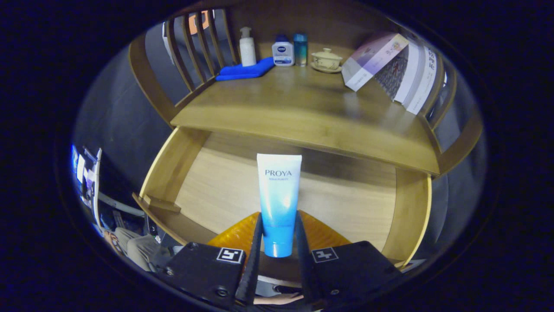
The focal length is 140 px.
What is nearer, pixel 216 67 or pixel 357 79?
pixel 357 79

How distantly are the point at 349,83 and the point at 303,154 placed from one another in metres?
0.21

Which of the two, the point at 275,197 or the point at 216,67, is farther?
the point at 216,67

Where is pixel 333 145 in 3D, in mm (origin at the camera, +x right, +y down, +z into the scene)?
(64, -17, 163)

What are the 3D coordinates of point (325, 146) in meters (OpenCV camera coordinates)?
(0.055, -0.016, 0.164)

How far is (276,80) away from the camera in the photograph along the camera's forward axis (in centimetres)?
27.7

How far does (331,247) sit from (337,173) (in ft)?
0.70

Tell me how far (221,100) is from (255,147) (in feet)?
0.47

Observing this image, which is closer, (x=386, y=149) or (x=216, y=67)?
(x=386, y=149)

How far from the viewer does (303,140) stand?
17.1 cm

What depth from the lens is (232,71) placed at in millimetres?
288

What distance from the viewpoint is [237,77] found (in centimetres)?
29.7

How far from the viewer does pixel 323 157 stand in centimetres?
28.2

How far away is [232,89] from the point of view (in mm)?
274

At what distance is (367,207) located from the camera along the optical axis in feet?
0.70

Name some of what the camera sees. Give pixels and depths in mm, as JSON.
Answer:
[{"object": "open drawer", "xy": [173, 164], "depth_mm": 236}]

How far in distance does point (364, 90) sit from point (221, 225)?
0.45 meters

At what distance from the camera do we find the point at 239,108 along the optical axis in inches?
8.78
